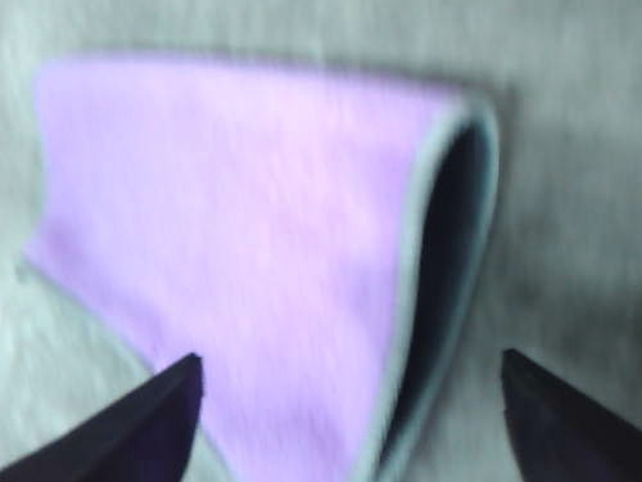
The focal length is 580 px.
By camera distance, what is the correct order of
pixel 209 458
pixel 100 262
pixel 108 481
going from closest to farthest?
1. pixel 108 481
2. pixel 209 458
3. pixel 100 262

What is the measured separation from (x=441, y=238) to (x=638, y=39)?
60mm

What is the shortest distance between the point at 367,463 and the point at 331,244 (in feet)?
0.185

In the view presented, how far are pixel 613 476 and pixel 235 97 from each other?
156 mm

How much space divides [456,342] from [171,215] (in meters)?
0.127

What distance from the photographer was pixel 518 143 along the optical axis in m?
0.133

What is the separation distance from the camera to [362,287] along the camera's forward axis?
148 mm

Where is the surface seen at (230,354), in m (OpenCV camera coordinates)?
(-0.029, 0.037, 0.191)

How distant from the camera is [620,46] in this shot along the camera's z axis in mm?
118

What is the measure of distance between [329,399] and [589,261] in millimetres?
73

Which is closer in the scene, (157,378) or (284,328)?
(157,378)

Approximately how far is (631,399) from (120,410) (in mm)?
95

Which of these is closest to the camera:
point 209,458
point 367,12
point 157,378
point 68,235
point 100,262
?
point 157,378

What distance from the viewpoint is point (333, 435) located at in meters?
0.148

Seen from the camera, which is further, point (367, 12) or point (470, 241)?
point (367, 12)

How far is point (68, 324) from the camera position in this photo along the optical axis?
31.0cm

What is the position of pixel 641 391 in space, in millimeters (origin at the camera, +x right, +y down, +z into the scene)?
(63, 29, 112)

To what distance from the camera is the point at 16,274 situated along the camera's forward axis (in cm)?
37.2

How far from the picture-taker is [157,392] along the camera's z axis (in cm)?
10.6

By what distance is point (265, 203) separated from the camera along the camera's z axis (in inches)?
7.22

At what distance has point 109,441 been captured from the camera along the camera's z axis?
88 millimetres

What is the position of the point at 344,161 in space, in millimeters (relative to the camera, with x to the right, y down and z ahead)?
(6, -21, 155)
